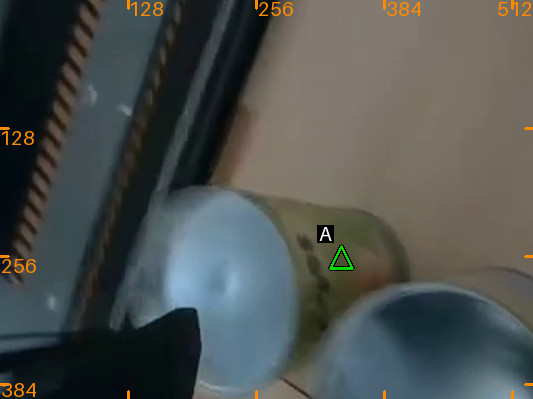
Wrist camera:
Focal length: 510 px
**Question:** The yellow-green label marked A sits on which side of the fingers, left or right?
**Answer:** Looks like left.

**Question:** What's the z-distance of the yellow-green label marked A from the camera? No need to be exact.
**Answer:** The depth is 171mm.

